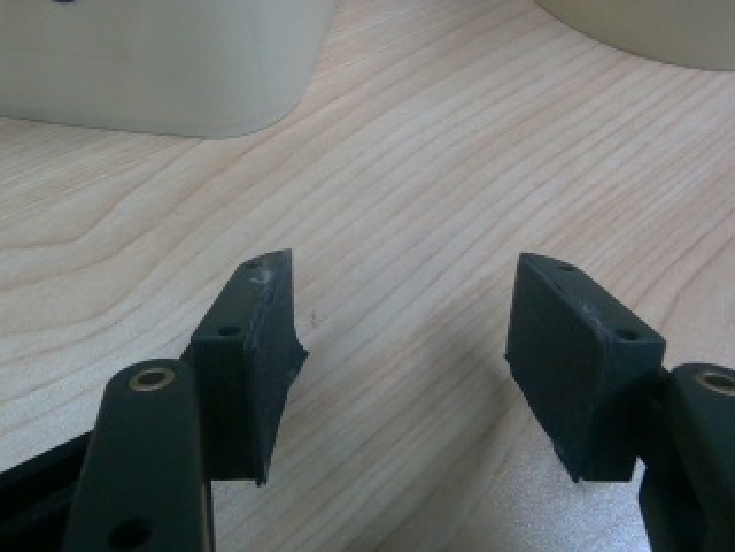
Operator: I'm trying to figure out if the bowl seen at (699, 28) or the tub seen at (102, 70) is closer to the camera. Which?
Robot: the tub
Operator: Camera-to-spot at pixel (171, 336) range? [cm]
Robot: 11.5 centimetres
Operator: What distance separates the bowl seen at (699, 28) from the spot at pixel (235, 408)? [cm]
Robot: 18.6 centimetres
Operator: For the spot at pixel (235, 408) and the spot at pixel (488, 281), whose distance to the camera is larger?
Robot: the spot at pixel (488, 281)
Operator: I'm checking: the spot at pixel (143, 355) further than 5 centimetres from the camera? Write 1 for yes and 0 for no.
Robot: 1
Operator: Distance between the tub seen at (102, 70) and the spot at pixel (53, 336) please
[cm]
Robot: 7.0 centimetres
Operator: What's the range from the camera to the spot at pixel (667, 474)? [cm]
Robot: 6.5 centimetres
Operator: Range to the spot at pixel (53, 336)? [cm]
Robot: 11.4 centimetres
